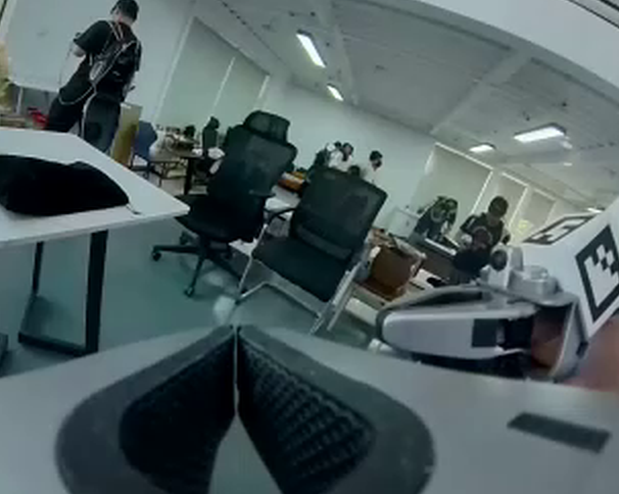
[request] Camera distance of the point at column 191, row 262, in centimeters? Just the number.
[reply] 209.8
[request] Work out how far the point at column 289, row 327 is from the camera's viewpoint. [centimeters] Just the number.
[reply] 199.2
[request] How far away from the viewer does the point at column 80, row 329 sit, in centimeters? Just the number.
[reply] 112.0
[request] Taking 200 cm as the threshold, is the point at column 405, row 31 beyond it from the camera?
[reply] Yes
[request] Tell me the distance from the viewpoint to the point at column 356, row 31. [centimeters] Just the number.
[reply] 326.7
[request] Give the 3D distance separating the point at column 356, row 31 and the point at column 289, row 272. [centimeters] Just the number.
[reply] 327.1
